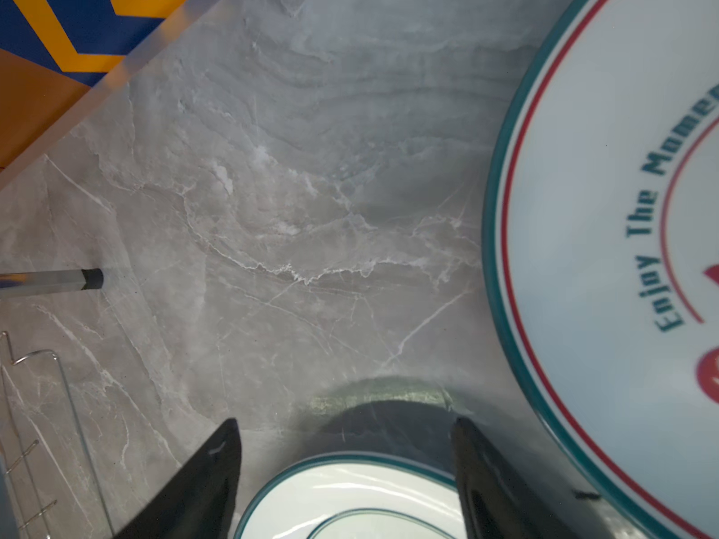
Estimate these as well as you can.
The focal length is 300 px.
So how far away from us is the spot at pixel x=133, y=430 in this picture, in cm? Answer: 23.2 cm.
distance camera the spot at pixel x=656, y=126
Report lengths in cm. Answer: 10.2 cm.
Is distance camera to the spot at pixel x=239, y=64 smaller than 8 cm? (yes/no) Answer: No.
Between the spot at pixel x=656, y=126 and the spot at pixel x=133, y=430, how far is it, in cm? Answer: 34.2 cm.
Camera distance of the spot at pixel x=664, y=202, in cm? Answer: 10.4 cm.
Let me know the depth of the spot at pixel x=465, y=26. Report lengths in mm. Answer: 127 mm.
